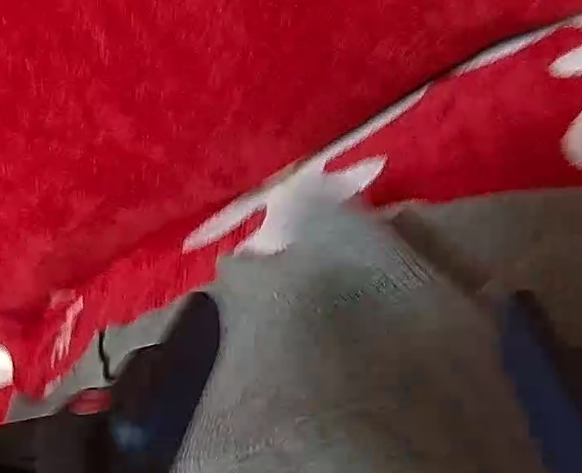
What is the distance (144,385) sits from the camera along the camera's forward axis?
0.088 meters

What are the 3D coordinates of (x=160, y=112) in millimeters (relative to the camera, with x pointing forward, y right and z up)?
(223, -61, 56)

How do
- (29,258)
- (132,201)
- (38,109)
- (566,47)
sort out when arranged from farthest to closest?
(29,258), (132,201), (38,109), (566,47)

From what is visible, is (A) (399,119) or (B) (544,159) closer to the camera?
(B) (544,159)

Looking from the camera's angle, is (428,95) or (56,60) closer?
(56,60)

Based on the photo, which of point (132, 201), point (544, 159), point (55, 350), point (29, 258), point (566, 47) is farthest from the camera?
point (55, 350)

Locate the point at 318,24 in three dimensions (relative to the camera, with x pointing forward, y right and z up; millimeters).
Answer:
(187, 10, 84)

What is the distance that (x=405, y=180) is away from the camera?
221 mm

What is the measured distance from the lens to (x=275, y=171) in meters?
0.272

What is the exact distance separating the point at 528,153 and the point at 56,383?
347 mm

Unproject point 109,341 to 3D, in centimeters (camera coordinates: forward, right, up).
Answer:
(31.2, -12.0, -7.1)

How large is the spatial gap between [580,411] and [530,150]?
0.443 ft

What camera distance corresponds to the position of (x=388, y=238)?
18.9cm

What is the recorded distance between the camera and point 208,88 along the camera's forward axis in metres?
0.213

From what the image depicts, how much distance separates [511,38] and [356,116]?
9.0 cm

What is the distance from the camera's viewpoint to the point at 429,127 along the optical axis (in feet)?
0.750

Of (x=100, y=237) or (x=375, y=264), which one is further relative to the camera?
(x=100, y=237)

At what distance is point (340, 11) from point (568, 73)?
0.103m

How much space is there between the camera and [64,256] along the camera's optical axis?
312 millimetres

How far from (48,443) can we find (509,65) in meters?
0.233

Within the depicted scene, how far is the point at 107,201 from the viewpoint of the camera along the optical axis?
269mm

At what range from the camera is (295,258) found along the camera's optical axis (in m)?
0.220

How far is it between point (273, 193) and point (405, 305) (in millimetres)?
139
